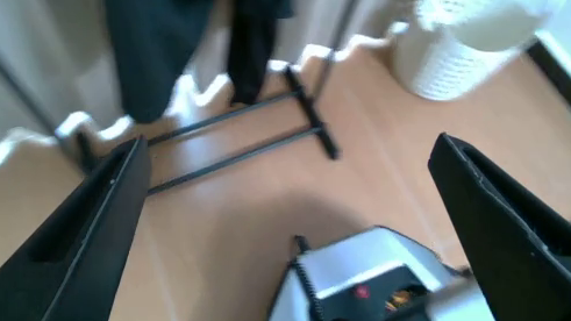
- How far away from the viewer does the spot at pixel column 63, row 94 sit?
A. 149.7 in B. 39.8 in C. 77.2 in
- B
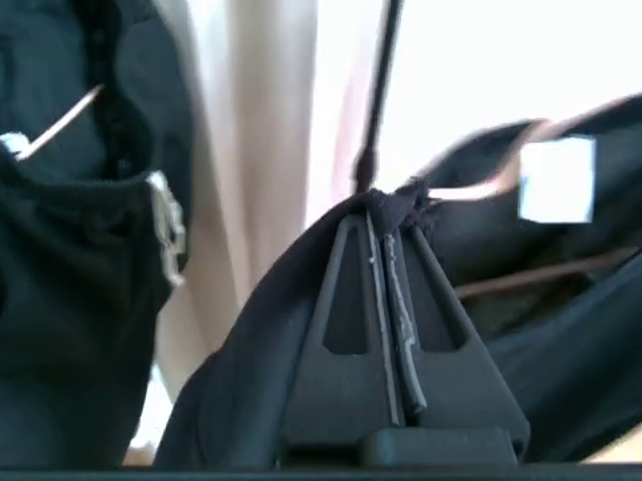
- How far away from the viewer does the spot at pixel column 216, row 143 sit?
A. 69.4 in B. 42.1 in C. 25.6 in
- C
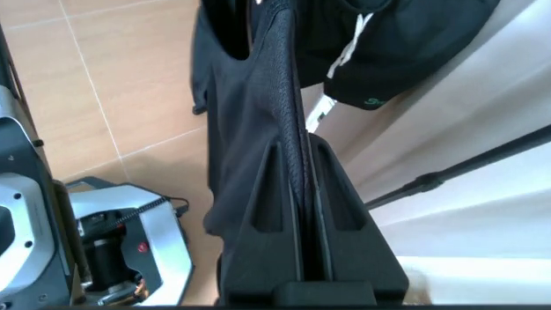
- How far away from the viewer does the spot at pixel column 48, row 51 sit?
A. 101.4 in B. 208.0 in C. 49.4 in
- C
